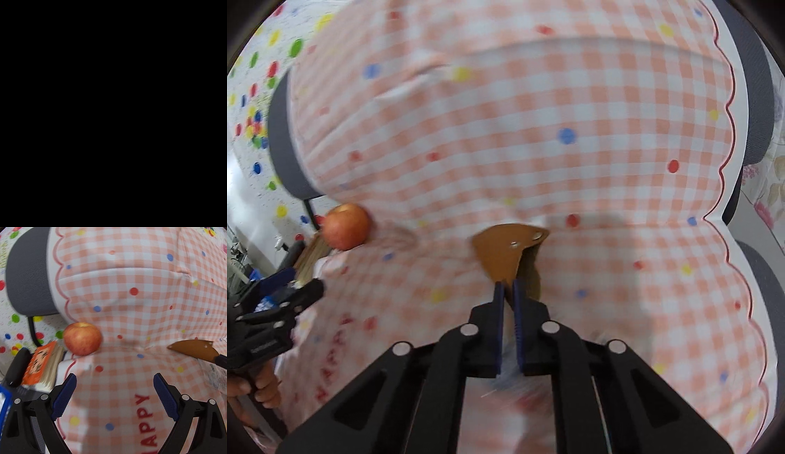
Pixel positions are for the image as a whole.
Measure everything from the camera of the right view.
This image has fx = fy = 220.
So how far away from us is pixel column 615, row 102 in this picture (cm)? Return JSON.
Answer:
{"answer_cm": 13.3}
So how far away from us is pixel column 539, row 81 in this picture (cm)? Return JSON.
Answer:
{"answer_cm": 13.3}
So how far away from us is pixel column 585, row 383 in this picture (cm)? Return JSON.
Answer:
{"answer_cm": 4.6}
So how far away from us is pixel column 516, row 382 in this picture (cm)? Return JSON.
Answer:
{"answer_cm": 11.7}
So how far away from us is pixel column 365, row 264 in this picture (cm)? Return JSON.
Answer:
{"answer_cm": 23.1}
